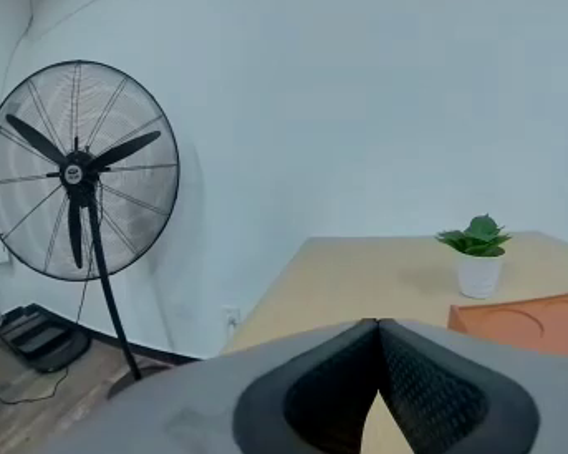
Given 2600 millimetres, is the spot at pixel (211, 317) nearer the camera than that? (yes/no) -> Yes
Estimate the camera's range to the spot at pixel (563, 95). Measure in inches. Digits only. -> 20.8
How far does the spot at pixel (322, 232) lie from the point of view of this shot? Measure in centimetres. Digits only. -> 96.9
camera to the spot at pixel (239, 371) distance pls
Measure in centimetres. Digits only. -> 7.6
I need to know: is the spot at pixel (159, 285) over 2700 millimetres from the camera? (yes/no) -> No
